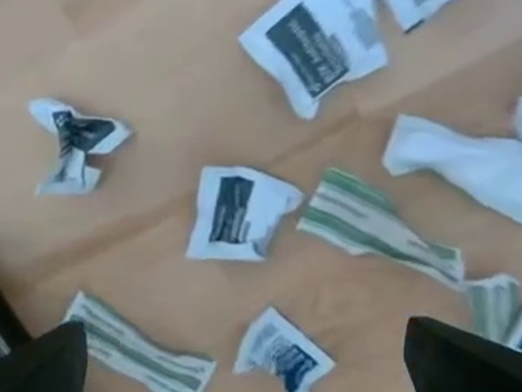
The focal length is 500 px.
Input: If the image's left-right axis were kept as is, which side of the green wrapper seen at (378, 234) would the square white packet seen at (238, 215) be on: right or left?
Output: Left
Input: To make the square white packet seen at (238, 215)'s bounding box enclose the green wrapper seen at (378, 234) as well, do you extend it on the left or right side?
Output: Right
